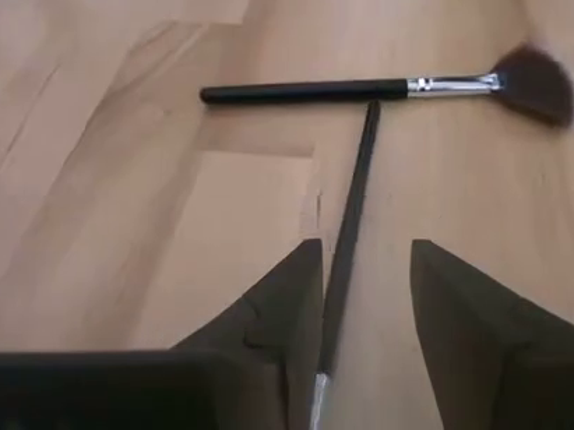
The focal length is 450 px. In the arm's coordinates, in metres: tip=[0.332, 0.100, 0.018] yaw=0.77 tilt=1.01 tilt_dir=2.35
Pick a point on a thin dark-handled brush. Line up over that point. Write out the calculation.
Thin dark-handled brush: at (345, 233)
Spot straight below the gripper: (365, 307)
Error right in the picture ≈ -0.005 m
Error up in the picture ≈ 0.025 m
Picture right, in the arm's axes = (cos(yaw), sin(yaw)) = (cos(0.77), sin(0.77)) = (0.718, 0.696)
Picture up, in the arm's axes = (-sin(yaw), cos(yaw)) = (-0.696, 0.718)
Move = error right × picture right + error up × picture up = -0.005 × (0.718, 0.696) + 0.025 × (-0.696, 0.718) = (-0.021, 0.014) m
Target = tip + move = (0.332, 0.100) + (-0.021, 0.014) = (0.311, 0.114) m
Length of the move = √((-0.021)² + 0.014²) = 0.025 m
Already lined up (within 0.02 m)? 0.025 ≥ 0.02, so no
